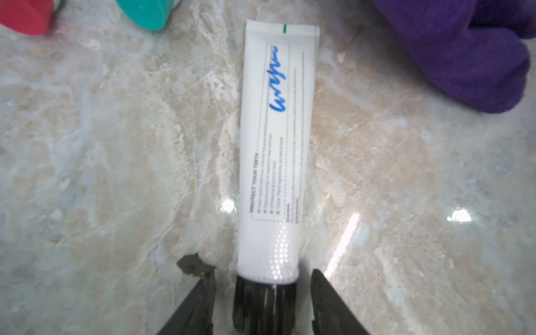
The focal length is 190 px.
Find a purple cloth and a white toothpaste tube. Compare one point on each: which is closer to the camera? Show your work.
Purple cloth: at (458, 37), depth ≈ 9.1 cm
White toothpaste tube: at (281, 47), depth ≈ 11.5 cm
Compare the depths: 9.1 < 11.5
Answer: purple cloth
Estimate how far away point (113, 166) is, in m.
0.107
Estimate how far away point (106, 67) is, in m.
0.118
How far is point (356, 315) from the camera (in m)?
0.098
